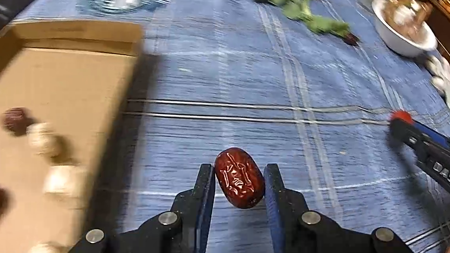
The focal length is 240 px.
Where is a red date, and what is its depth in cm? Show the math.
Pixel: (241, 181)
Endpoints: (220, 187), (258, 168)
Span in pixels = √((258 − 220)² + (187 − 168)²) = 42 px
Actual span ≈ 2.1 cm
Depth = focal length × actual span / span in pixels = 240 × 2.1 / 42 = 12.0 cm
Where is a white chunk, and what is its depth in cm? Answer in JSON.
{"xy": [43, 140], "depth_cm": 13.5}
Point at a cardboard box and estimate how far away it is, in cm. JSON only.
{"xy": [69, 72], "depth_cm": 21.2}
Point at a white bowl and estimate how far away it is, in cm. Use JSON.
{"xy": [398, 43], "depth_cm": 36.2}
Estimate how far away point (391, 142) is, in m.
0.24
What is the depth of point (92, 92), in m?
0.20
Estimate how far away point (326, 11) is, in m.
0.43
